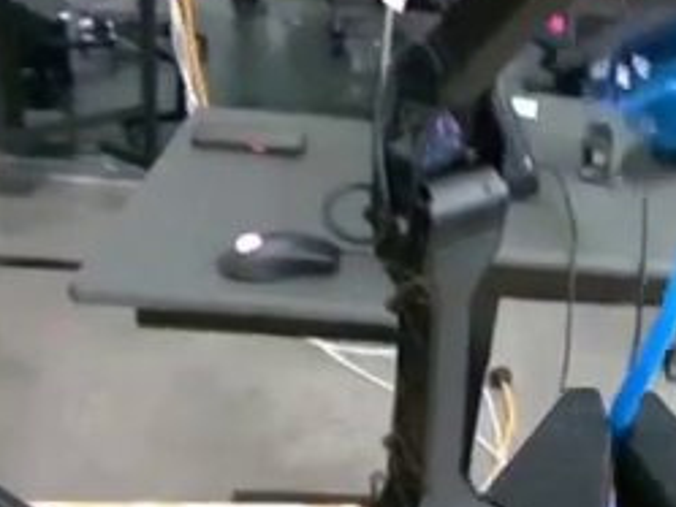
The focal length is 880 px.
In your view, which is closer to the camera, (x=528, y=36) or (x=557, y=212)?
(x=528, y=36)

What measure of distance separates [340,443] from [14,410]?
29.90 inches

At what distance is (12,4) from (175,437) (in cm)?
179.2

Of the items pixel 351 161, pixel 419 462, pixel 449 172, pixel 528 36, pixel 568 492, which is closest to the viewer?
pixel 568 492

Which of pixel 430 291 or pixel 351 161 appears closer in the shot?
pixel 430 291

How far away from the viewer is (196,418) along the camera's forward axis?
2214 millimetres

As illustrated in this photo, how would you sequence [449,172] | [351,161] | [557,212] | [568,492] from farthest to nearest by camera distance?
[351,161] → [557,212] → [449,172] → [568,492]

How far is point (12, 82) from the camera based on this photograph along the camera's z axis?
3273mm

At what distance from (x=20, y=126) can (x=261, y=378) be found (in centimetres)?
153.5

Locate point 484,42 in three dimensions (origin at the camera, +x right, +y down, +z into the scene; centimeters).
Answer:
(8.1, -11.7, 47.9)

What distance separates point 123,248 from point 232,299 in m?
0.169

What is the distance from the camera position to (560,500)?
0.234 ft

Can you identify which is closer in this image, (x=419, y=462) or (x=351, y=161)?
(x=419, y=462)

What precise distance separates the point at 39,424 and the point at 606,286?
1.652 m

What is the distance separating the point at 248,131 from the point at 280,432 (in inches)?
40.18

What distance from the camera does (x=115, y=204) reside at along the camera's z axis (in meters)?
3.302

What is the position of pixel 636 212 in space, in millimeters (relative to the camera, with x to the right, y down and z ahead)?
(357, -50, 1004)

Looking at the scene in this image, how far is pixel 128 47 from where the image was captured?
3.600 m

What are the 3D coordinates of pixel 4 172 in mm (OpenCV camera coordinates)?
(-1162, -290, 3472)

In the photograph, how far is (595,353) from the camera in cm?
253.8

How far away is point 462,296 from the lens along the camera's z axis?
1.880 feet

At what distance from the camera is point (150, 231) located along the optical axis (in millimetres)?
1069

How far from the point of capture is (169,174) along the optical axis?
121.6 cm
